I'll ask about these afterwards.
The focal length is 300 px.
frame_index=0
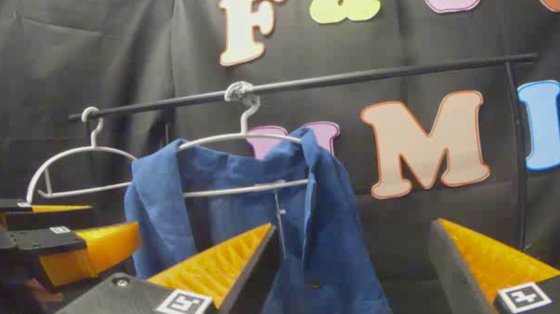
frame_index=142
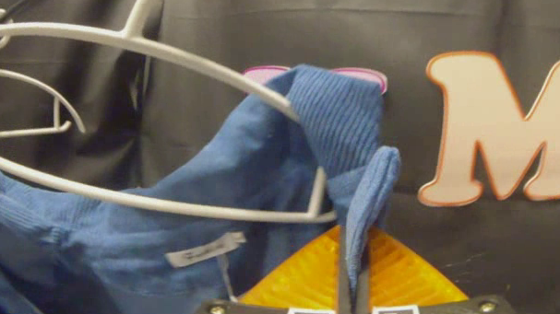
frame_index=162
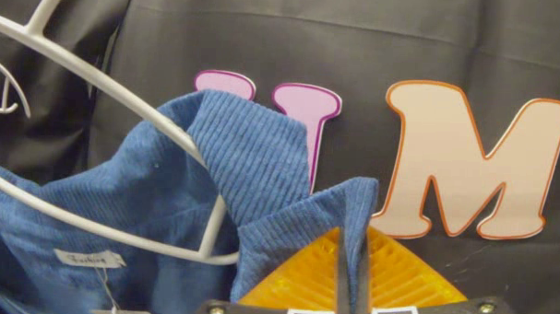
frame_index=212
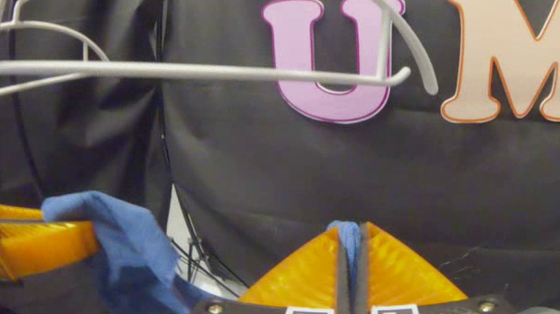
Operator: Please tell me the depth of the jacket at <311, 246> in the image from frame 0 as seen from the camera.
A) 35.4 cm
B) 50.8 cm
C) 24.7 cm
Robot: B) 50.8 cm
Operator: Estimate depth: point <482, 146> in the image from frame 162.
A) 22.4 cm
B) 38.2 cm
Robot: B) 38.2 cm
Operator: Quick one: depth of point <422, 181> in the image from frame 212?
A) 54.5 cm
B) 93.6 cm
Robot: A) 54.5 cm
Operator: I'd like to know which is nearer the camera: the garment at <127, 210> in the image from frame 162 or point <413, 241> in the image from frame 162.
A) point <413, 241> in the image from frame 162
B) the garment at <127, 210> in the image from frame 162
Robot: B) the garment at <127, 210> in the image from frame 162
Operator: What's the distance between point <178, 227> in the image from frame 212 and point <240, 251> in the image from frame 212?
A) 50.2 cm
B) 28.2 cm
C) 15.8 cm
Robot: B) 28.2 cm
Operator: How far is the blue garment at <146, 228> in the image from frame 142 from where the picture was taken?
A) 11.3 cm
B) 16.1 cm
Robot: B) 16.1 cm
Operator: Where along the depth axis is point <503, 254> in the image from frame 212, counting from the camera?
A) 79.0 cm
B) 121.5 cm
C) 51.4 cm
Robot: C) 51.4 cm
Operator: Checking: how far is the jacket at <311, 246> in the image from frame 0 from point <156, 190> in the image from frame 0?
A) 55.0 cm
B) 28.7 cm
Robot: B) 28.7 cm
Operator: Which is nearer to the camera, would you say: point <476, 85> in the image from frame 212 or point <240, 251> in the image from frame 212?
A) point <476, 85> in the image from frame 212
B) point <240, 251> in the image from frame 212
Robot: A) point <476, 85> in the image from frame 212
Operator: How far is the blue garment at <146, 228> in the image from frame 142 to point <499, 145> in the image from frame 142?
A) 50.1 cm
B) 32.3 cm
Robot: A) 50.1 cm
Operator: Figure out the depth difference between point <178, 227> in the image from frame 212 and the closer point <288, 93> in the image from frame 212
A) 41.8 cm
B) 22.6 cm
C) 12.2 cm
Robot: A) 41.8 cm
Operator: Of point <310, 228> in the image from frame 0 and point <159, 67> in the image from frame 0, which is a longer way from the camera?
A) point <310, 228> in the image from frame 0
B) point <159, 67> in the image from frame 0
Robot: B) point <159, 67> in the image from frame 0
